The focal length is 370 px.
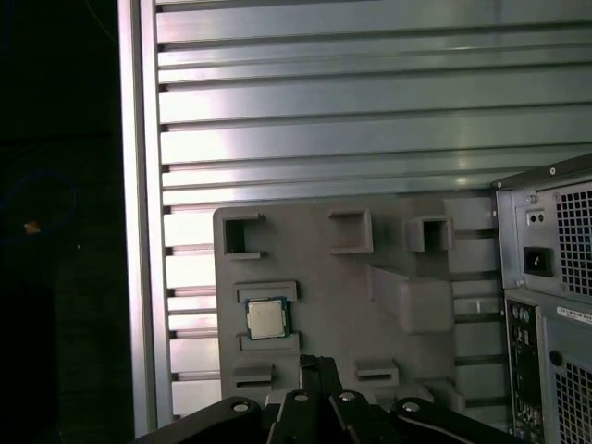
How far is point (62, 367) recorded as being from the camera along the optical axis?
3.892 ft

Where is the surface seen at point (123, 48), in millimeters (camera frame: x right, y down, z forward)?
(-171, -176, 359)

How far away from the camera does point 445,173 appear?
1.156 ft

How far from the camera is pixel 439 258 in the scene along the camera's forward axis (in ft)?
1.128

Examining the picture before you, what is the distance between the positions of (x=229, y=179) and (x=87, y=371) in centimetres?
116.0

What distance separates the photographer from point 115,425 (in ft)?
3.857

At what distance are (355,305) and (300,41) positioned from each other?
26.2 cm

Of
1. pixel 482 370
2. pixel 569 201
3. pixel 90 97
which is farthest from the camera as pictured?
pixel 90 97

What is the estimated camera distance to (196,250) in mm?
352

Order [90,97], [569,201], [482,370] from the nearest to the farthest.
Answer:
[569,201], [482,370], [90,97]

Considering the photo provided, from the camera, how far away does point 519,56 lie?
35.6 centimetres

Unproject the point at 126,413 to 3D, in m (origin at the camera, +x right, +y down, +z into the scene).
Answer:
(-0.552, 0.606, 1.175)

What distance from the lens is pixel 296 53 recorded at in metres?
0.357

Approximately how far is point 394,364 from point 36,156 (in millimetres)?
1357

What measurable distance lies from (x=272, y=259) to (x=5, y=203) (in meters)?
1.297

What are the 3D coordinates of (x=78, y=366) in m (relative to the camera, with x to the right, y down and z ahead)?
(-0.715, 0.460, 1.186)

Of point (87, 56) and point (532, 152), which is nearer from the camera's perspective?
point (532, 152)

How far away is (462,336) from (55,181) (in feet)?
4.344

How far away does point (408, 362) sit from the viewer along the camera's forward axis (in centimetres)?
33.9

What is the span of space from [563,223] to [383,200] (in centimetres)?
14.3

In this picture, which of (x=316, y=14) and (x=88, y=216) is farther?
(x=88, y=216)

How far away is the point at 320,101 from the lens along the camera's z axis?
1.165 feet
